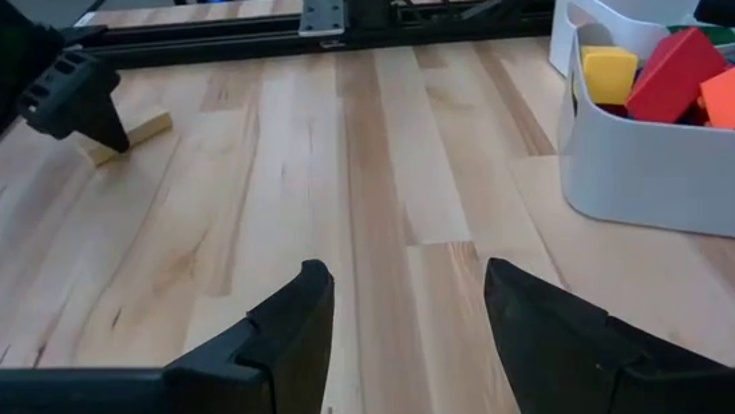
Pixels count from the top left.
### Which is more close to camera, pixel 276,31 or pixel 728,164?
pixel 728,164

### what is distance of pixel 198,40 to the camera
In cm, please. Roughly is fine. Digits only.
49

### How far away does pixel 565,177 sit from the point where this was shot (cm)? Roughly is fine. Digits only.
30

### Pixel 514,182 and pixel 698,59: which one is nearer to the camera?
pixel 698,59

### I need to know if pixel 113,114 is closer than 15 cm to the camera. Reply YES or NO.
NO

